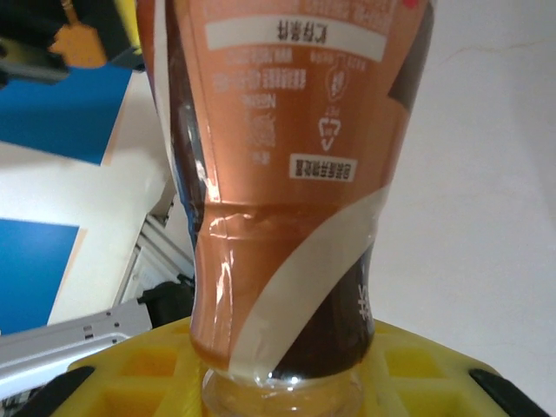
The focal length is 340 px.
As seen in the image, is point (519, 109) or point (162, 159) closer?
point (519, 109)

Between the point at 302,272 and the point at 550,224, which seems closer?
the point at 302,272

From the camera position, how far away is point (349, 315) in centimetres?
6.5

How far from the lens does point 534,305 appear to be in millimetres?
304

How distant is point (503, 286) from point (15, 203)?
679 mm

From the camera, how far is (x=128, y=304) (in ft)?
1.348

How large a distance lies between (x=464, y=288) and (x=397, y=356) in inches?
12.61

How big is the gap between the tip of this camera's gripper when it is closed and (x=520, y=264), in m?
0.317

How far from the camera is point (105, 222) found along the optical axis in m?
0.670

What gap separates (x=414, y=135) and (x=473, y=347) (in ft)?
0.763

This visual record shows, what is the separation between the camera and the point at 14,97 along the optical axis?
1.614 ft

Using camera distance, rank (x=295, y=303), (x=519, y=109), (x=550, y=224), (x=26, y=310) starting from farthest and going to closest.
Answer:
(x=26, y=310) > (x=519, y=109) > (x=550, y=224) > (x=295, y=303)

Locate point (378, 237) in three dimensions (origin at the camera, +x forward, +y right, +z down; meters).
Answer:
(0.406, 0.121, 0.035)

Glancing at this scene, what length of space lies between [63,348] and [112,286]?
1.333 feet

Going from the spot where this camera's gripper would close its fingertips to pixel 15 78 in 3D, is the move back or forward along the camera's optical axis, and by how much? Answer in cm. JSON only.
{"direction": "forward", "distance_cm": 3.0}

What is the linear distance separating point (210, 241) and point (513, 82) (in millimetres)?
398

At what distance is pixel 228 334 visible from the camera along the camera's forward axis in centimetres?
6.2

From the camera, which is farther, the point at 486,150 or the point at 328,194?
the point at 486,150

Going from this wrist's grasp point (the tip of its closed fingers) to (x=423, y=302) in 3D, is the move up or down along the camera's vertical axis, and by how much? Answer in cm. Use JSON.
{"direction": "down", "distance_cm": 6.7}

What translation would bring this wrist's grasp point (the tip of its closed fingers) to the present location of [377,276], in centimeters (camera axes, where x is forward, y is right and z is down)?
(30.5, 11.7, 4.6)

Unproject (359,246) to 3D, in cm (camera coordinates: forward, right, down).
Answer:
(6.6, 1.6, 0.7)

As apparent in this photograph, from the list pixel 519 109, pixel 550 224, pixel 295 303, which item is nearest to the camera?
pixel 295 303

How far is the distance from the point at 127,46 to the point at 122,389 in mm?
123

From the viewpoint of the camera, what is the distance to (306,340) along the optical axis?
0.060 meters

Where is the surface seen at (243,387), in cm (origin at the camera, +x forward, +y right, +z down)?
(6.3, -0.6, 3.3)

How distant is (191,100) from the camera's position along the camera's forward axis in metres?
0.060

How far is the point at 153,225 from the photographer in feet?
2.339
